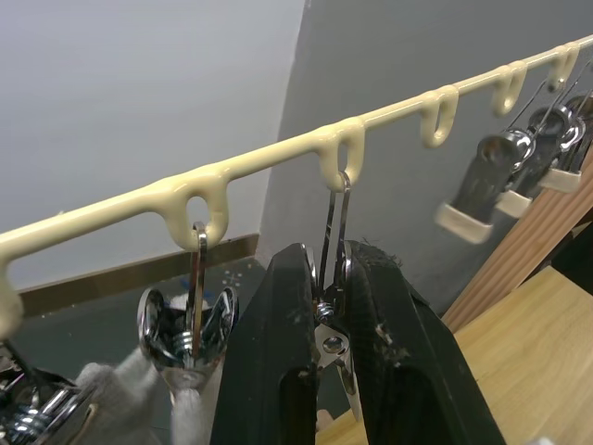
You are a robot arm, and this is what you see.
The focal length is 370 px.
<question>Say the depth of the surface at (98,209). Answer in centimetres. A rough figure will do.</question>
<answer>approximately 8 centimetres</answer>
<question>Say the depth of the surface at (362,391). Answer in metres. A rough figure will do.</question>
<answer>approximately 0.07 metres</answer>
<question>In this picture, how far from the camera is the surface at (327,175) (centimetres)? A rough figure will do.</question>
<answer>approximately 11 centimetres</answer>
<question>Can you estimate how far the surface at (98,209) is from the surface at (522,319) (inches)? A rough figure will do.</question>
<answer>approximately 18 inches</answer>
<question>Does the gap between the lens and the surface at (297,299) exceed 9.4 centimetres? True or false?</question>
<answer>false</answer>
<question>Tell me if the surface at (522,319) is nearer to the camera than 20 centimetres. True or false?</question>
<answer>false</answer>
